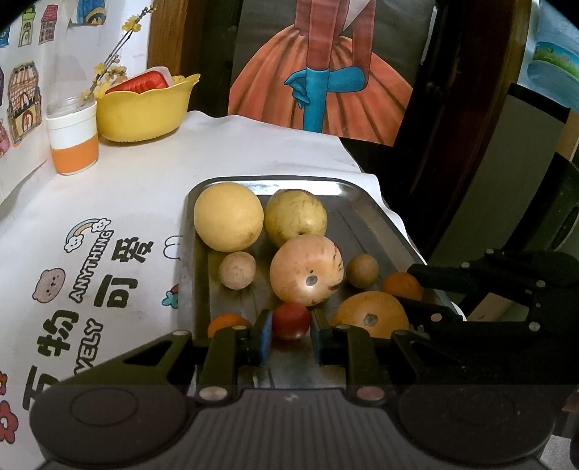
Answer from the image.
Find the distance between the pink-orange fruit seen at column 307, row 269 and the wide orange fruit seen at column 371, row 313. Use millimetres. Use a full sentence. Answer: distance from the pink-orange fruit seen at column 307, row 269 to the wide orange fruit seen at column 371, row 313 is roughly 48mm
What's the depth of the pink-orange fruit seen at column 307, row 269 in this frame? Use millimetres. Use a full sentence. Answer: From the lens, the pink-orange fruit seen at column 307, row 269 is about 168mm away.
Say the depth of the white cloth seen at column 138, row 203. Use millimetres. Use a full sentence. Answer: From the lens, the white cloth seen at column 138, row 203 is about 251mm away.
